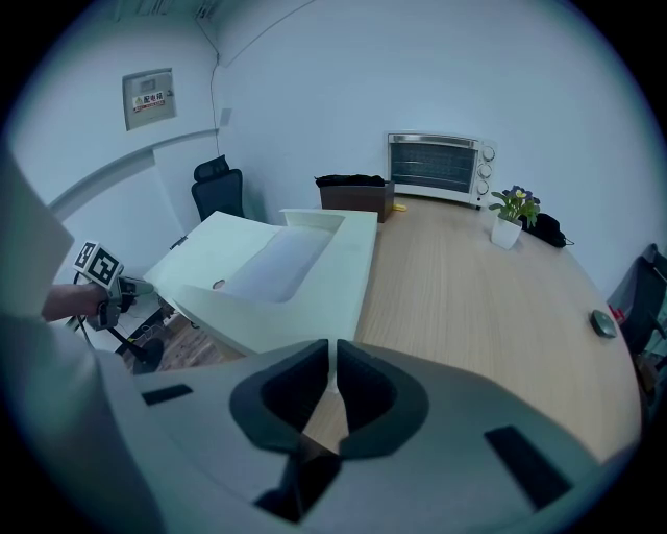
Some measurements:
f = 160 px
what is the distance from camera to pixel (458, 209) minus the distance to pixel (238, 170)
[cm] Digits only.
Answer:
-57.4
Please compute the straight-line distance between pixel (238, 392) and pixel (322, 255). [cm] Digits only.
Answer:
16.3
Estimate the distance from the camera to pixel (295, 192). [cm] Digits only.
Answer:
119.4
